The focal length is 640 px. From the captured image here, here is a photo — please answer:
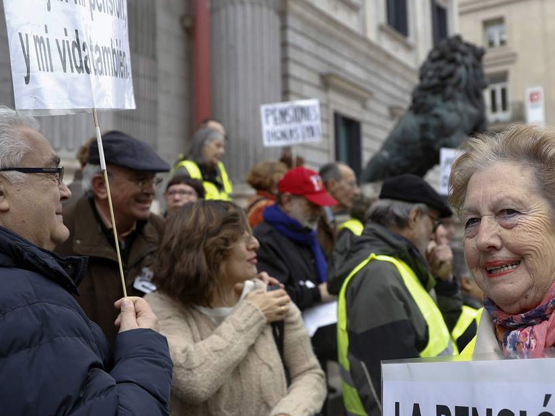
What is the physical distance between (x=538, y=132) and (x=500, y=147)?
0.36 ft

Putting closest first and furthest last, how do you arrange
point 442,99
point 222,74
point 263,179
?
point 263,179 → point 442,99 → point 222,74

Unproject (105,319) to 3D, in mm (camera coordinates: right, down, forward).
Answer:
(-759, 495, 2879)

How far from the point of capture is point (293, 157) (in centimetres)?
687

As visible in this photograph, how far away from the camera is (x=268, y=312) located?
2683mm

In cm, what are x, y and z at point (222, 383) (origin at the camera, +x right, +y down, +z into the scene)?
(-21, 69, 251)

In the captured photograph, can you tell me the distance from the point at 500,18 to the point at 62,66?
39.1 metres

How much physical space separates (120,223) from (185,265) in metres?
0.65

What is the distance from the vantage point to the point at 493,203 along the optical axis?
68.1 inches

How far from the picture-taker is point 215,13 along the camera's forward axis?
37.6ft

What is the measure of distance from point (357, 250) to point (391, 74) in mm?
14244

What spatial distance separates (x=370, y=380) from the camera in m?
2.82

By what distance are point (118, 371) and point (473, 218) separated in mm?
1065

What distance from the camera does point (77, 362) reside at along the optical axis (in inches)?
59.7

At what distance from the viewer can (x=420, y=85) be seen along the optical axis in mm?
9360

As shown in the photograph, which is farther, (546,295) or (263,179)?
(263,179)

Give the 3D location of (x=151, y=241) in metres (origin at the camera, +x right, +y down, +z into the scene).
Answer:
(-0.64, 0.17, 3.29)

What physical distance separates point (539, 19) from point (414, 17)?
2077cm

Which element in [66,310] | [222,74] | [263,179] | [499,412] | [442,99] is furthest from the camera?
[222,74]

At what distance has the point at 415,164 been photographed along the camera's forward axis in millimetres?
9309

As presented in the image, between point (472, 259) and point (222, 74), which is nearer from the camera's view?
point (472, 259)

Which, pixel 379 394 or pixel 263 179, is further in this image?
pixel 263 179

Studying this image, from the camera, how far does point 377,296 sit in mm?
2833
